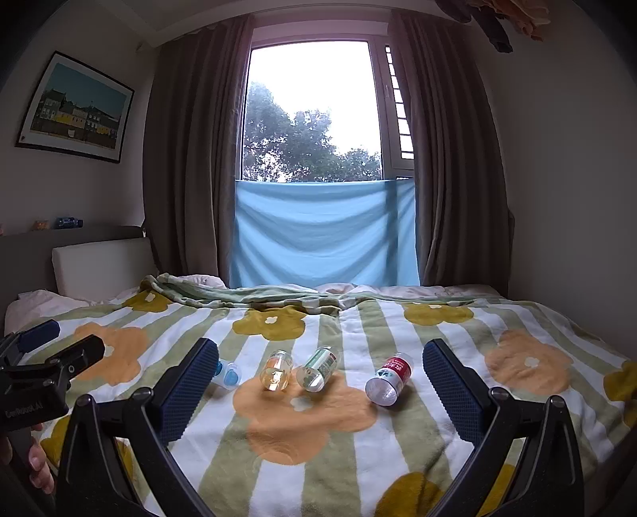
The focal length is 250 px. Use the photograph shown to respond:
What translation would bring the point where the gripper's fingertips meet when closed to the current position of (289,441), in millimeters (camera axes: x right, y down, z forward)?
(-42, 213, 167)

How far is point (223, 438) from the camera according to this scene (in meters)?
0.284

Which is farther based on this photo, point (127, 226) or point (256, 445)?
point (127, 226)

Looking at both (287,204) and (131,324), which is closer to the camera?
(131,324)

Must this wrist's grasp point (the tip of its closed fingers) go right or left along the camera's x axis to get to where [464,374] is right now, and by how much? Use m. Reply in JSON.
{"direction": "right", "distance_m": 0.056}

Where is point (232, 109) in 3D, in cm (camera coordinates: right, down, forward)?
(-49.7, -94.1, 113.2)

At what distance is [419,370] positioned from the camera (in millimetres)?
451

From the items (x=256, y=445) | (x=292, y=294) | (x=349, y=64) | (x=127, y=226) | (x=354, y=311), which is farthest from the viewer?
(x=349, y=64)

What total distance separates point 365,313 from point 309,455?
1.686 feet

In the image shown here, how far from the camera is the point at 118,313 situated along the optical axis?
0.622m

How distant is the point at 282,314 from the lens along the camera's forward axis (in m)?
0.776

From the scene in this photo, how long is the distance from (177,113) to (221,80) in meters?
0.344

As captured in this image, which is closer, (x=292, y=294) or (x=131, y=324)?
(x=131, y=324)

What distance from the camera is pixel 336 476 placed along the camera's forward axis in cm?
22.6

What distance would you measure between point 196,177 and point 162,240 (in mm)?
373

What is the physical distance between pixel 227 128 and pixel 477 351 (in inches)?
58.78

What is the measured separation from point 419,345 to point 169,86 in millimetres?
1964

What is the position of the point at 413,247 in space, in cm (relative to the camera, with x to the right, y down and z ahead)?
(48.6, -12.1, 118.0)

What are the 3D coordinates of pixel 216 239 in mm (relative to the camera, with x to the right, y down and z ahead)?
(-510, -164, 1157)

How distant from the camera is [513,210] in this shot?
0.916 m

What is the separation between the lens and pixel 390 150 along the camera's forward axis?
1.226 meters

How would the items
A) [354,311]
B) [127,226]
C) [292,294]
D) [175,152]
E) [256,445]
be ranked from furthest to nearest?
[175,152] → [127,226] → [292,294] → [354,311] → [256,445]

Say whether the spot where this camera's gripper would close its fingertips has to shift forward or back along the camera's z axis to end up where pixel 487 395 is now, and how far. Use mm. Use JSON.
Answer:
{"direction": "back", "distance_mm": 67}

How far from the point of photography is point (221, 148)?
3.751ft

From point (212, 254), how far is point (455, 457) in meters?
1.177

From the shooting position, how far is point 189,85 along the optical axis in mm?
1063

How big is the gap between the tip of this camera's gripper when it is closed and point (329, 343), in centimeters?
50.9
